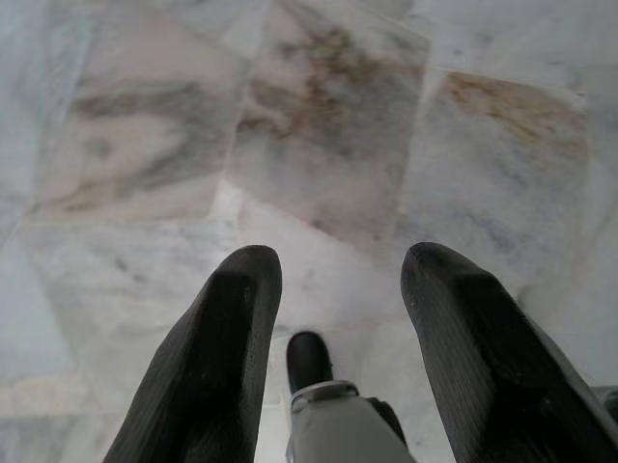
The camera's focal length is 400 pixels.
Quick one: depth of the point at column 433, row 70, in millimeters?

765

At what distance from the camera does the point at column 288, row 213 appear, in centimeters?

69.2

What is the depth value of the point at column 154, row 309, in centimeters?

67.4

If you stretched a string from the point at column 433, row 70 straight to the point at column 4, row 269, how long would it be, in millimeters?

867

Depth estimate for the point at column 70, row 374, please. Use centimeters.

66.2

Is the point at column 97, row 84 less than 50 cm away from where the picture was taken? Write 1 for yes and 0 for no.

0

